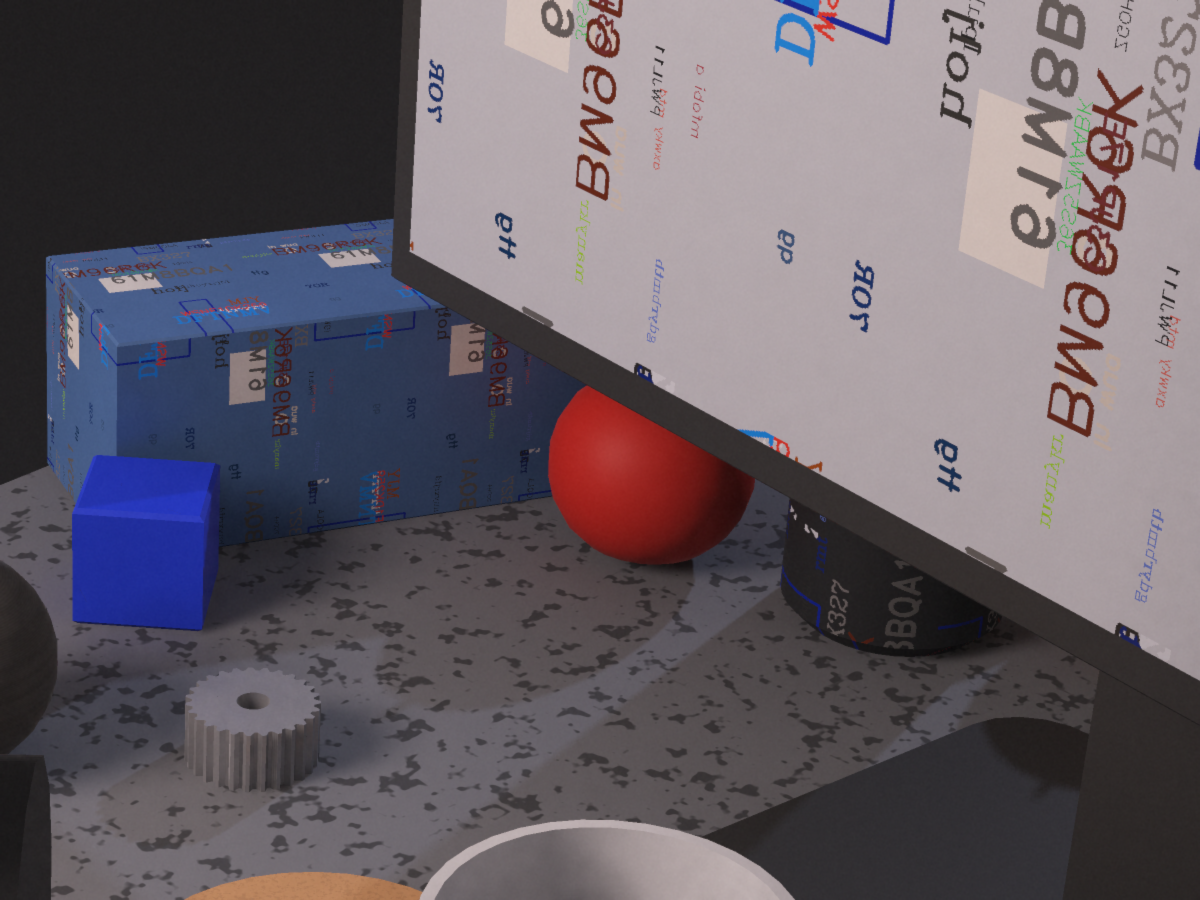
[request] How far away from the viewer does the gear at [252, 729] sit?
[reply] ~81.7 centimeters
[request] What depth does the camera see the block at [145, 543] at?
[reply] ~88.4 centimeters
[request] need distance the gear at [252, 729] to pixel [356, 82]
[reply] ~298.2 centimeters
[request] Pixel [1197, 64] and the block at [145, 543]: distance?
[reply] ~35.7 centimeters
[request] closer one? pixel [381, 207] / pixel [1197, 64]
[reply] Pixel [1197, 64]
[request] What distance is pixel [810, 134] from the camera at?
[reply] ~76.2 centimeters
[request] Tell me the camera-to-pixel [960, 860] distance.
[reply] ~79.7 centimeters
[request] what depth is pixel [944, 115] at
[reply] ~72.6 centimeters
